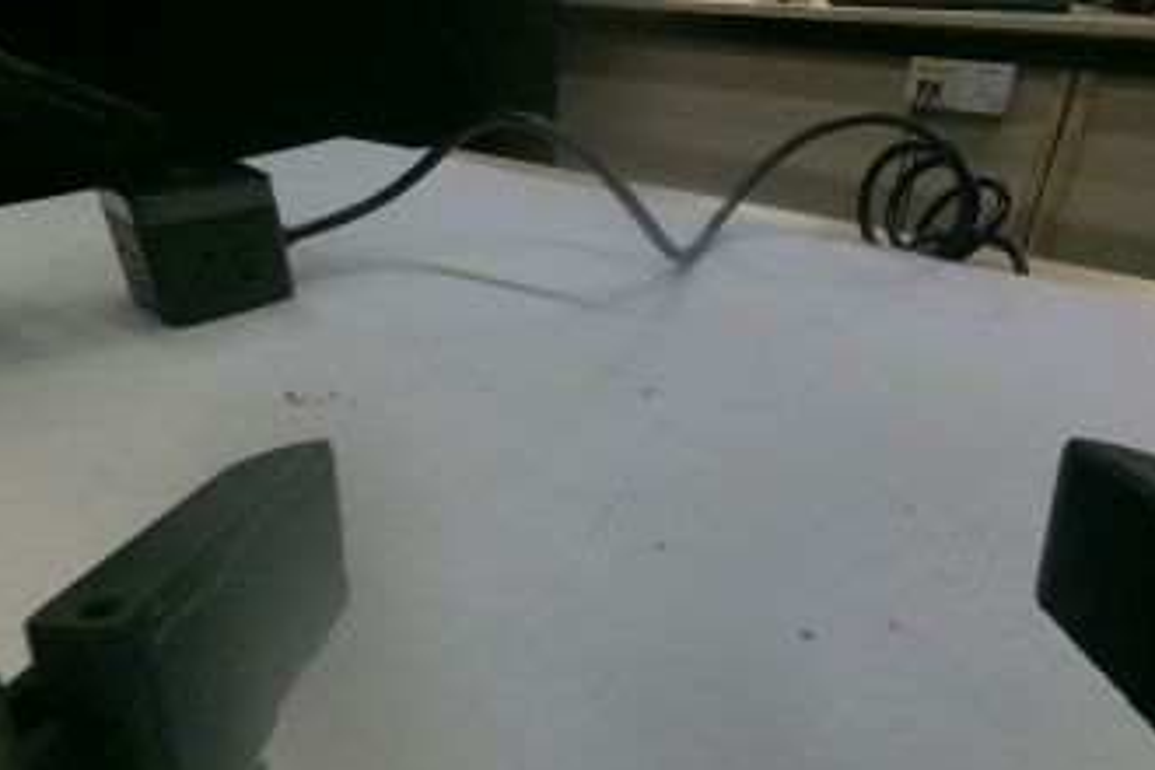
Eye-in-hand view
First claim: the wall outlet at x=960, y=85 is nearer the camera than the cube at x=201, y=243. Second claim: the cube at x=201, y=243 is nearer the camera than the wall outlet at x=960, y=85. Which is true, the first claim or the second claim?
The second claim.
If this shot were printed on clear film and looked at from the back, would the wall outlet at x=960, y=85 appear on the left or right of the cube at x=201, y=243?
Left.
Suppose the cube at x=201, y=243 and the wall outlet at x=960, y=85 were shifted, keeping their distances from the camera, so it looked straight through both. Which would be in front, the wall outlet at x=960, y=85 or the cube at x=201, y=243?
The cube.
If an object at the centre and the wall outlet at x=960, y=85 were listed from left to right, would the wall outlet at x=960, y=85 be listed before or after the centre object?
After.
